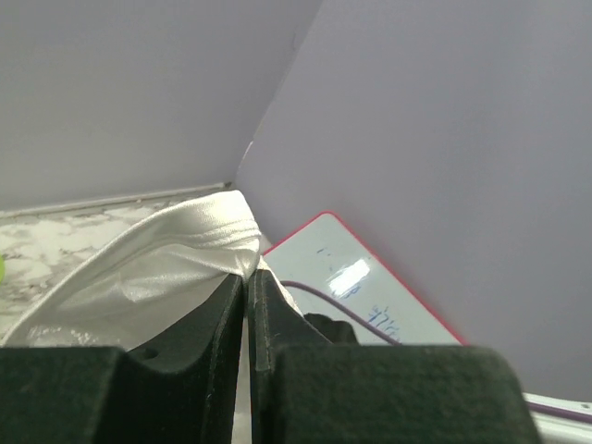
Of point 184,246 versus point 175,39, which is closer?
point 184,246

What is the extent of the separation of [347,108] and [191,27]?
35.0cm

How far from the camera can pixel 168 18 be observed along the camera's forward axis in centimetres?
65.5

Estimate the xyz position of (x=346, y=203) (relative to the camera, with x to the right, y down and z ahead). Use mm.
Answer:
(110, -40, 902)

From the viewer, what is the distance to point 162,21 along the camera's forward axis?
2.137 feet

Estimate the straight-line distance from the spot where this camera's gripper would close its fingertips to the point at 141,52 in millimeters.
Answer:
649

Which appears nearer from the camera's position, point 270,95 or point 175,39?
point 175,39

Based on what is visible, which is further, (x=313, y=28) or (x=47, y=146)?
(x=313, y=28)

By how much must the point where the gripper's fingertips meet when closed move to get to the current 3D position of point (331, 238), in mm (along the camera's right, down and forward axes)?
(92, 14, 705)

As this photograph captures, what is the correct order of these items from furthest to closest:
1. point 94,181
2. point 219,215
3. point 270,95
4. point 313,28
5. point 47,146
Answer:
point 270,95 → point 313,28 → point 94,181 → point 47,146 → point 219,215

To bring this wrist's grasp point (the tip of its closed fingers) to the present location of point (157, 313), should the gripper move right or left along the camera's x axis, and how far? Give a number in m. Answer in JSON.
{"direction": "left", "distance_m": 0.034}

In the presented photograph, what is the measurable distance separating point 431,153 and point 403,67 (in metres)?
0.170

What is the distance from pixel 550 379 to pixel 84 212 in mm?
912

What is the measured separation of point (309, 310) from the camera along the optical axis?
30.17 inches

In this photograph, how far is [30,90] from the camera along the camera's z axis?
0.586 meters

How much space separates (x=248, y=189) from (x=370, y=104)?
416mm

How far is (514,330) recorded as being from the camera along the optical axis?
728mm

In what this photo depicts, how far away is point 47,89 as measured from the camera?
23.69 inches

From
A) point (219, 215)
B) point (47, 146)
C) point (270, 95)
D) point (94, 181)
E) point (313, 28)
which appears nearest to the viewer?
point (219, 215)

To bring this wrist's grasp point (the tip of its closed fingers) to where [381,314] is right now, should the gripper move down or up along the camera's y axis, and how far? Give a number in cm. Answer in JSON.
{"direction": "down", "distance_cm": 15.8}

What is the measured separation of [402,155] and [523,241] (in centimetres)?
25.9

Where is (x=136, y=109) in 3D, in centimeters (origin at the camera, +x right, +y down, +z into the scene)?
(-30.3, -21.3, 74.1)

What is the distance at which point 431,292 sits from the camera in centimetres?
81.3

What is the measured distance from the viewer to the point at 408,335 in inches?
30.49

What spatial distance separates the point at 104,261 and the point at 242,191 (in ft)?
3.201

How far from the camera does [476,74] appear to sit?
0.694 meters

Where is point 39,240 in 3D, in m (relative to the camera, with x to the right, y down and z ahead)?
(-0.462, 0.034, 0.686)
